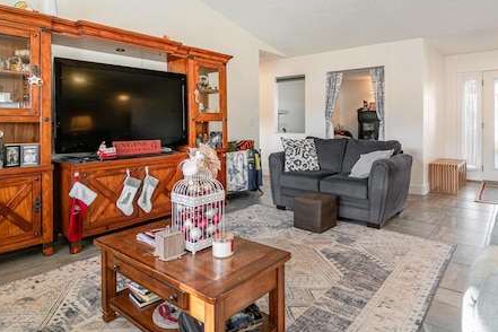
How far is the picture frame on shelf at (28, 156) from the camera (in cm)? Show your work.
Edge pixels: (29, 143), (29, 166)
True size ≈ 20.0 cm
Size in the image = 166 - 143 = 23 px
Focal length ≈ 310 px
Distance = focal length · true size / size in the image = 310 · 20.0 / 23 = 269.6 cm
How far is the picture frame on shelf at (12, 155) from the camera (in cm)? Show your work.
Edge pixels: (12, 144), (12, 167)
True size ≈ 19.1 cm
Size in the image = 167 - 144 = 23 px
Distance = focal length · true size / size in the image = 310 · 19.1 / 23 = 257.4 cm
